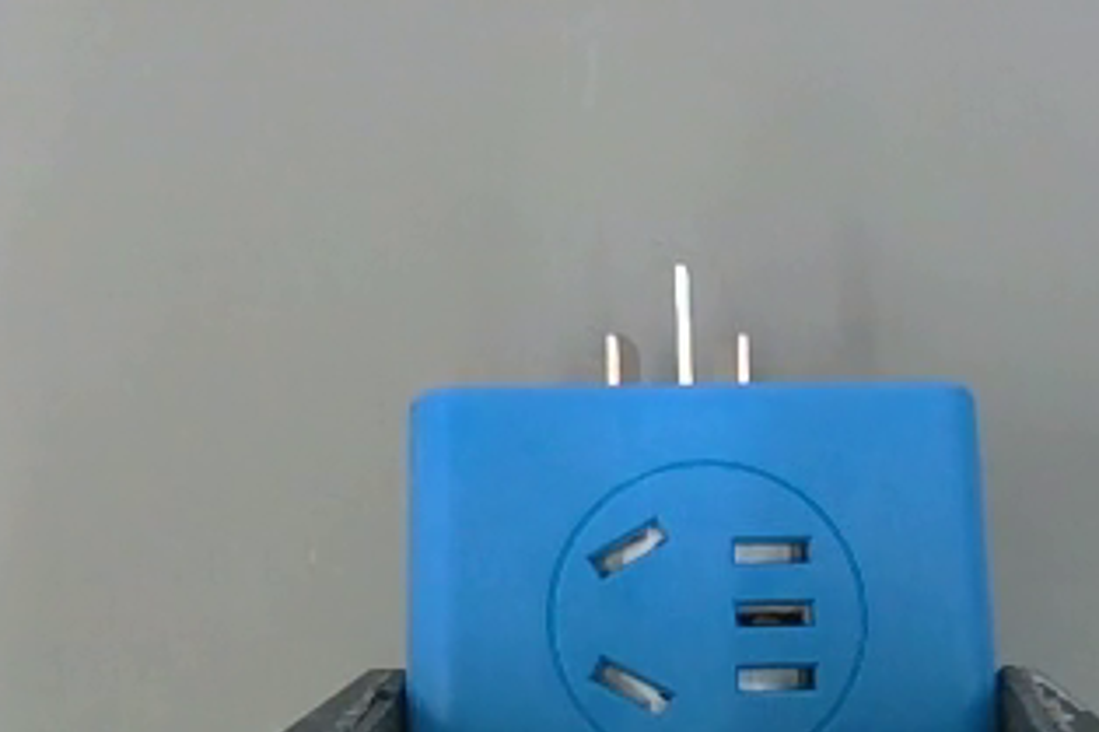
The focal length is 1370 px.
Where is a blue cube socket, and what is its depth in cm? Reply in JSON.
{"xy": [705, 670], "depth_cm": 13.1}
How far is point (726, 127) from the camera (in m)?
0.215
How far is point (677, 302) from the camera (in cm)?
20.8
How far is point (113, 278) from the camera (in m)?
0.217
